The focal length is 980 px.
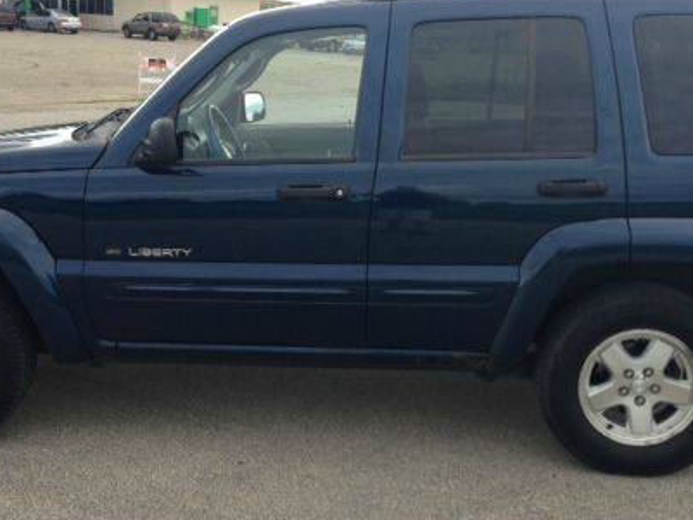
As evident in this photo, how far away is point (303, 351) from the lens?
12.9 ft

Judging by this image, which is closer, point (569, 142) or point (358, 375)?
point (569, 142)

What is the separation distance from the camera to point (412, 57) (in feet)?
12.4

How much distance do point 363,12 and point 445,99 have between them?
48 centimetres

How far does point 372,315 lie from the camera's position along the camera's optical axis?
3.83 meters

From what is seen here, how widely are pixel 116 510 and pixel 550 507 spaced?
5.17 ft

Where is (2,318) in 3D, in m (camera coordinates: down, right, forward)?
(0.24, -1.38, 3.91)

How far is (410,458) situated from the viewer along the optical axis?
3.99 m

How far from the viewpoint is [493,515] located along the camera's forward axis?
352 centimetres

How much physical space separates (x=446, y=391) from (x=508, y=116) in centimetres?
157

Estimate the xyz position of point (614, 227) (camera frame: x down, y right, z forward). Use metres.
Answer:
(-0.12, 1.00, 3.64)

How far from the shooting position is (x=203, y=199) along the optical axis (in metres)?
3.80

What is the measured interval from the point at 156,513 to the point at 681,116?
2.43 m

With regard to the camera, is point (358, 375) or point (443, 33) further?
point (358, 375)

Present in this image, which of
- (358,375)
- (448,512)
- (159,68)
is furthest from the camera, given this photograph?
(159,68)

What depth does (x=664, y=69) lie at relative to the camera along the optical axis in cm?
371

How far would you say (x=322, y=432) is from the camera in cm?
424

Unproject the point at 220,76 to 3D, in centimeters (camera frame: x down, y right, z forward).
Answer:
(-73, -50, 387)

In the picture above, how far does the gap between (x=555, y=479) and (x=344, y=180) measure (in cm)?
143

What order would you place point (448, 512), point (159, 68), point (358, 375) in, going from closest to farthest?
point (448, 512) < point (358, 375) < point (159, 68)

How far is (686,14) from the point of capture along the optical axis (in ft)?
12.2

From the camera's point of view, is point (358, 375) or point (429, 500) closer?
point (429, 500)

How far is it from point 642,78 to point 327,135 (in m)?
1.23
